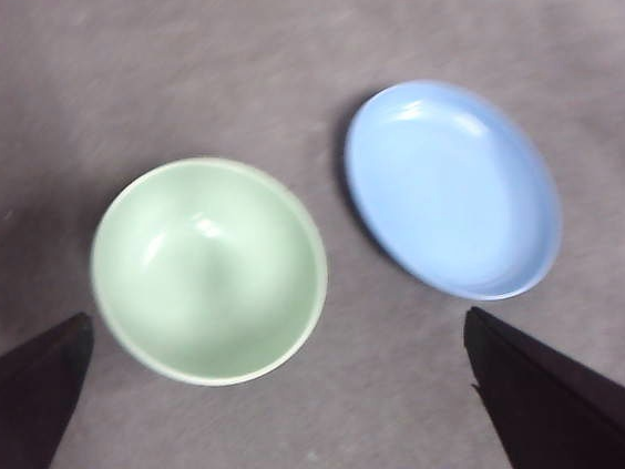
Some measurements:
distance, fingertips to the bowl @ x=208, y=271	8.9 inches
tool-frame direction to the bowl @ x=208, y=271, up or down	down
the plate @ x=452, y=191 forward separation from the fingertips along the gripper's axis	12.3 inches
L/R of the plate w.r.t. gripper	right
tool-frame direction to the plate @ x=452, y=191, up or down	down
